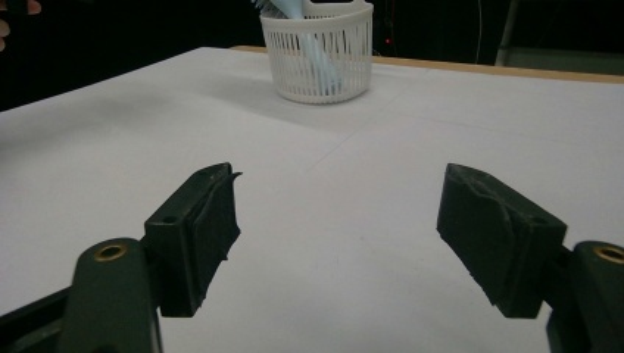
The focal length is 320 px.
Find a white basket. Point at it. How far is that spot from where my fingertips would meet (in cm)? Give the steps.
Where the fingertips would meet: pixel (336, 195), depth ≈ 11.2 cm
White basket: pixel (320, 46), depth ≈ 32.8 cm
Forward = object depth − fingertip depth = 32.8 − 11.2 = 21.6 cm
Right of the fingertips ≈ 0.0 cm
Down from the fingertips ≈ -14.0 cm
Total distance = √(forward² + right² + down²) = √(21.6² + 0.0² + (-14.0)²) = 25.7 cm
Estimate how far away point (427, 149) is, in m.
0.273
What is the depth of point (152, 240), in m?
0.069
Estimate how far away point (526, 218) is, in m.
0.067
